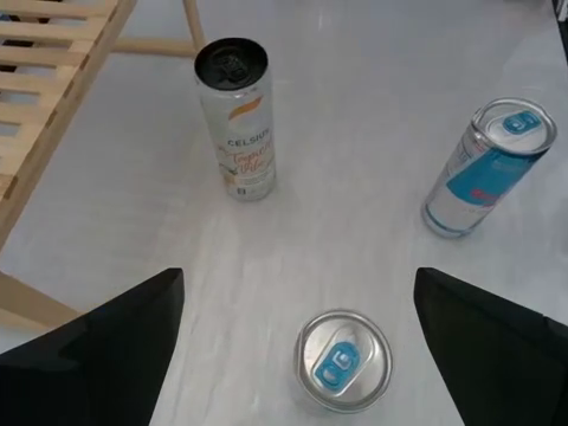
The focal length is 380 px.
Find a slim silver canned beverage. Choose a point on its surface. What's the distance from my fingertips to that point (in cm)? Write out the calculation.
Where the fingertips would meet: pixel (295, 284), depth ≈ 11.0 cm
Slim silver canned beverage: pixel (508, 140), depth ≈ 25.8 cm
Ahead = object depth - fingertip depth = 25.8 - 11.0 = 14.8 cm
Right of the fingertips ≈ 15.8 cm
Down from the fingertips ≈ -7.1 cm
Distance = sqrt(ahead^2 + right^2 + down^2) = sqrt(14.8^2 + 15.8^2 + (-7.1)^2) = 22.8 cm
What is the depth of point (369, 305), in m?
0.344
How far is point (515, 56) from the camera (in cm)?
47.9
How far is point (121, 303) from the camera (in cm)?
8.1
